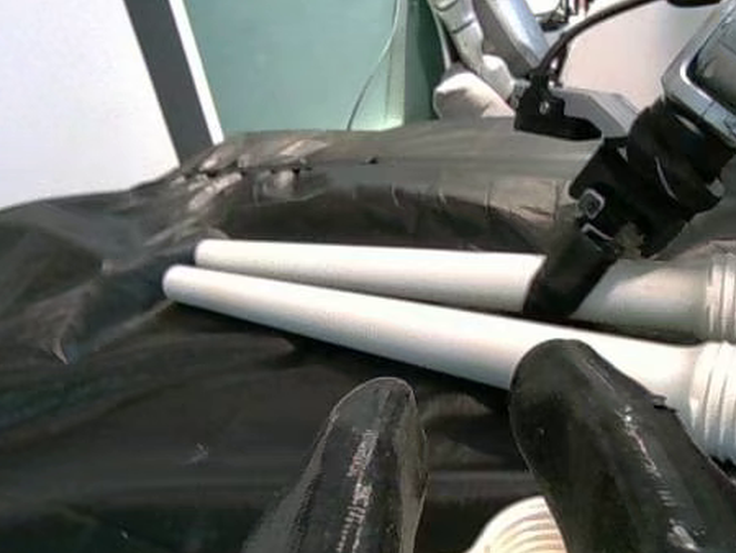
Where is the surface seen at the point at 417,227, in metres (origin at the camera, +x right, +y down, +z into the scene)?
(0.037, -0.036, 0.483)

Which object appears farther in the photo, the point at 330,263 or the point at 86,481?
the point at 330,263

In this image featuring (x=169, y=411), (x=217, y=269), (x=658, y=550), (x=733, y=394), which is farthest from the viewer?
(x=217, y=269)

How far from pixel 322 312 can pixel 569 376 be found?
0.965ft

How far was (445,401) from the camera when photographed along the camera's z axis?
0.324m

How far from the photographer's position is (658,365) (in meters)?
0.261

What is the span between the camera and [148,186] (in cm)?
66.6

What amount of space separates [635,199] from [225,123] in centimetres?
73.4

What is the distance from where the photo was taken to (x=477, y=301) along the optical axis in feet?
1.184

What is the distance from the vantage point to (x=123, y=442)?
1.075 ft

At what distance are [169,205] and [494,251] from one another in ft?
0.979

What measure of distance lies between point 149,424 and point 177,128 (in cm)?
60.6

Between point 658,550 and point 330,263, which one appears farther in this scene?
point 330,263

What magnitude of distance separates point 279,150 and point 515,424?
642mm

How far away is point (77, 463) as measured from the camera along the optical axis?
317mm

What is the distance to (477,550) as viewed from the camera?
21.6 cm

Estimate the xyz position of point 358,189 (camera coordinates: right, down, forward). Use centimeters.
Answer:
(-0.7, -6.8, 52.7)

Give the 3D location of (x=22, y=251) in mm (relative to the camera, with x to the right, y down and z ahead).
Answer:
(-253, -18, 500)

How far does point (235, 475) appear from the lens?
294 millimetres

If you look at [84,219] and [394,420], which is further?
[84,219]

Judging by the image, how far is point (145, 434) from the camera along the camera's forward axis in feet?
1.091

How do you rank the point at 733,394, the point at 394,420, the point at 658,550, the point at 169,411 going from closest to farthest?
the point at 658,550, the point at 394,420, the point at 733,394, the point at 169,411
